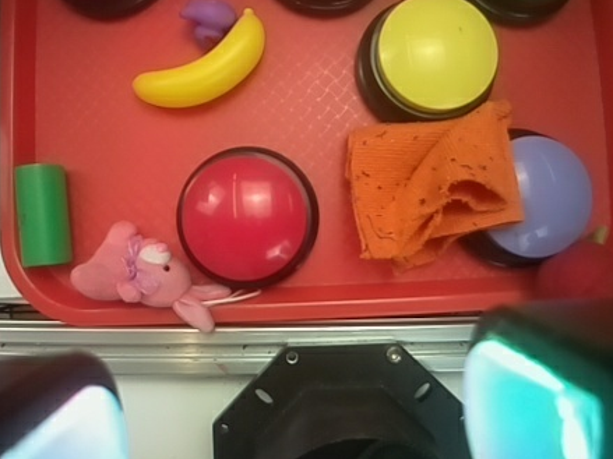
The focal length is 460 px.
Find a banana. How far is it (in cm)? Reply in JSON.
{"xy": [198, 83], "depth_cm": 27.4}
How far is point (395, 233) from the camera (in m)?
0.26
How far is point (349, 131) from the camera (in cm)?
29.2
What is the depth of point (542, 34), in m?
0.30
